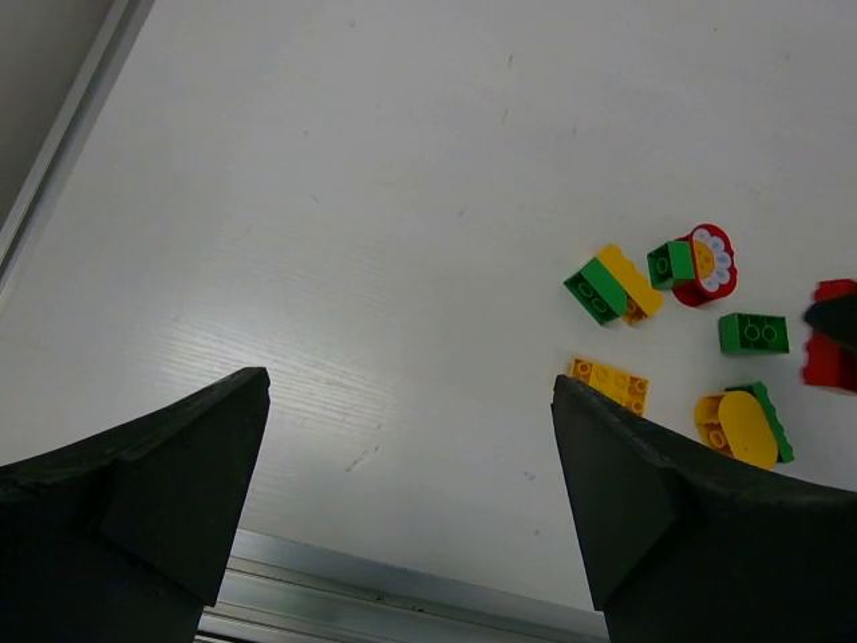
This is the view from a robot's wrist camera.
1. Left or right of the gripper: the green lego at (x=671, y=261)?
right
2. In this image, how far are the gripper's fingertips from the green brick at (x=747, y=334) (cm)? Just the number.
39.2
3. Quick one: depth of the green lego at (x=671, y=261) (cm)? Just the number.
41.5
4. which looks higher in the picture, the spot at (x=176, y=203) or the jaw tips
the spot at (x=176, y=203)
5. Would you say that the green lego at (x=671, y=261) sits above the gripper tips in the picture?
yes
